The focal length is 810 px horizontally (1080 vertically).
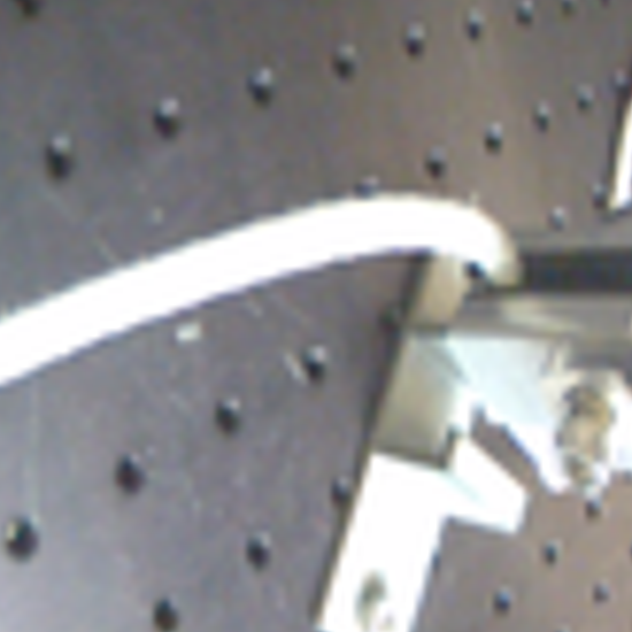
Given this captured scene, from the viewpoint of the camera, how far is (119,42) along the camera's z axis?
154 millimetres

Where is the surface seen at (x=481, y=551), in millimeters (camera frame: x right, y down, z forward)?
(46, 49, 217)

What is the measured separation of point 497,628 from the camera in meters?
0.22

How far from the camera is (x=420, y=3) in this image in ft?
0.67

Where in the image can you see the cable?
[142, 304]

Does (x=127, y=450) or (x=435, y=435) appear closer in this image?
(x=127, y=450)

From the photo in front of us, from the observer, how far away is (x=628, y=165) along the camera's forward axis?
0.834 ft

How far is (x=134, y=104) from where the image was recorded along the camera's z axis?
0.511ft

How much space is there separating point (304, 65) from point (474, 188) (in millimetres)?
59

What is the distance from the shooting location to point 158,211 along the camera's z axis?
0.522 feet

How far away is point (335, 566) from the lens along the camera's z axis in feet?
0.60

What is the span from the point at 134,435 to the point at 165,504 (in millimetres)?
13

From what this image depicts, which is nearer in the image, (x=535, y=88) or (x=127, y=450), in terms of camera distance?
(x=127, y=450)

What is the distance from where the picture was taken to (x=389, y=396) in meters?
0.19

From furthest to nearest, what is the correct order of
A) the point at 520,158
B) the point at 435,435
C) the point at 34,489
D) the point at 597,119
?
1. the point at 597,119
2. the point at 520,158
3. the point at 435,435
4. the point at 34,489

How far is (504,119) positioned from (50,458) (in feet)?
0.47

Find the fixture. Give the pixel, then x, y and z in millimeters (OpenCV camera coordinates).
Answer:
[412, 497], at (24, 34, 197)

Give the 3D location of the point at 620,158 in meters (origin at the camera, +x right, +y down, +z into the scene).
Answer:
(0.101, -0.040, 0.255)

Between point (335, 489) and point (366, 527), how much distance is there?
11mm
